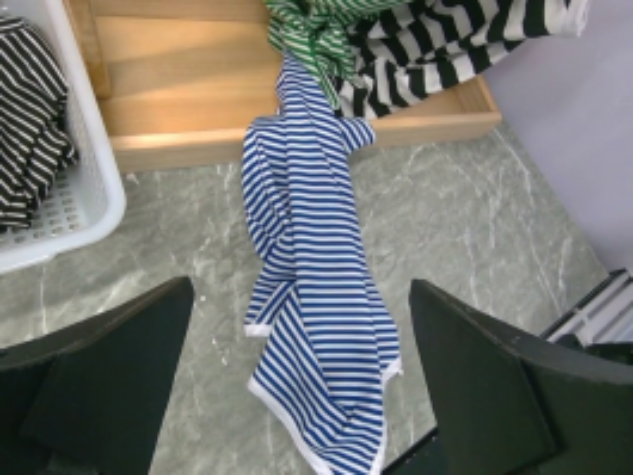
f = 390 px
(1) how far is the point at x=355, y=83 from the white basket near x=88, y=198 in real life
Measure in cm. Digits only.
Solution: 35
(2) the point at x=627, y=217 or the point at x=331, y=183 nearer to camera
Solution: point at x=331, y=183
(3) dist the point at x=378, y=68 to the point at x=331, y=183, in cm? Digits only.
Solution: 18
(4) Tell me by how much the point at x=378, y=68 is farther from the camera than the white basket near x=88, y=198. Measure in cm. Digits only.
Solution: 10
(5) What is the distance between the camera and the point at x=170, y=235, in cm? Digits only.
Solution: 43
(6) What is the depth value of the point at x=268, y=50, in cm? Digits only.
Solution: 55
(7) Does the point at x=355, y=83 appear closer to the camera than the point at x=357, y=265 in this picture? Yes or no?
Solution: No.
